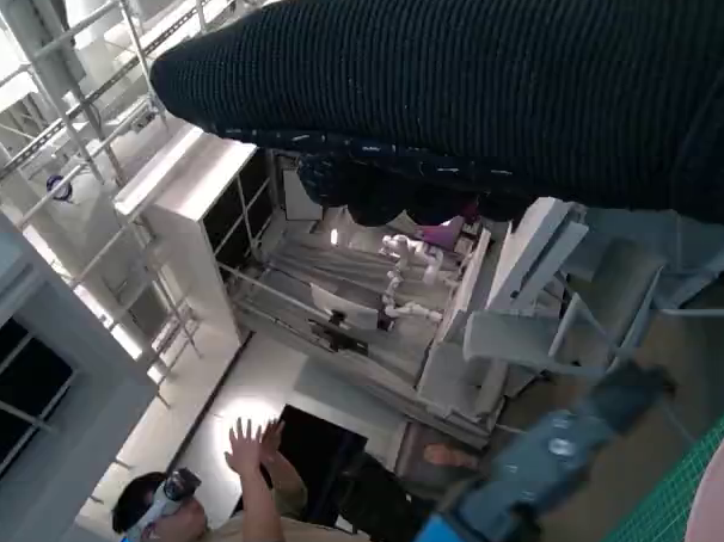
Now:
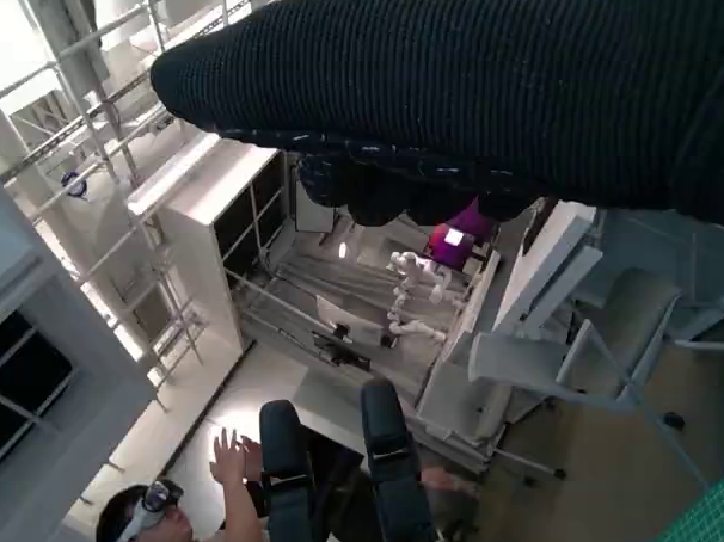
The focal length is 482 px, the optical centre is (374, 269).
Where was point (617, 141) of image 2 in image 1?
on the gripper
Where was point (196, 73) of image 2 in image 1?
on the gripper
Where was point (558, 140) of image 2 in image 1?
on the gripper
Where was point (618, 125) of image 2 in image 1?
on the gripper
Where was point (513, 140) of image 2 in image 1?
on the gripper
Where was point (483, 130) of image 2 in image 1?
on the gripper
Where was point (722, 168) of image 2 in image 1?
on the gripper
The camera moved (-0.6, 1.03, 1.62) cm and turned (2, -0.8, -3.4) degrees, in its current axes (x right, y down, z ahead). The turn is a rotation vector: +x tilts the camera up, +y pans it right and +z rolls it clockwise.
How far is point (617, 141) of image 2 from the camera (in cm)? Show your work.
In image 1: it moves with the camera, so can't triangulate
Depth ≈ 6.6 cm
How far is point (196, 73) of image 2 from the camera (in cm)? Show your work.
In image 1: it moves with the camera, so can't triangulate
Depth ≈ 8.7 cm
